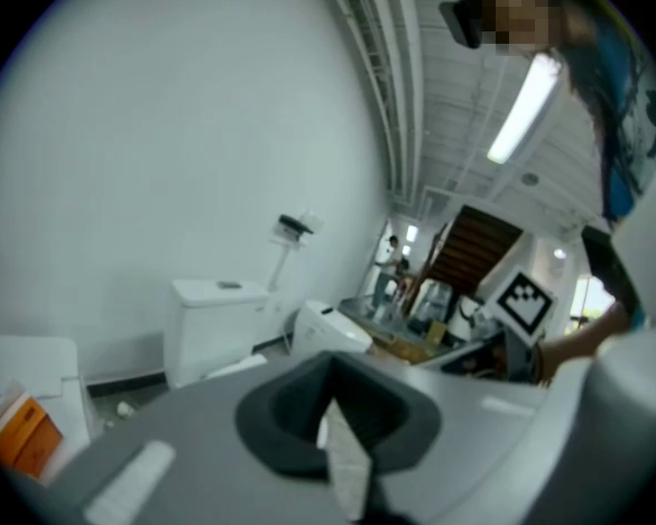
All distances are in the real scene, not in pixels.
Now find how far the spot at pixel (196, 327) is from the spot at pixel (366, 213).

approximately 2.305 metres

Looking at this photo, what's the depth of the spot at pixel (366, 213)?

approximately 2.321 metres

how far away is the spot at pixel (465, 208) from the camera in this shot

approximately 2.383 metres

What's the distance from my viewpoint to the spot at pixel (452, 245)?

approximately 2.977 metres

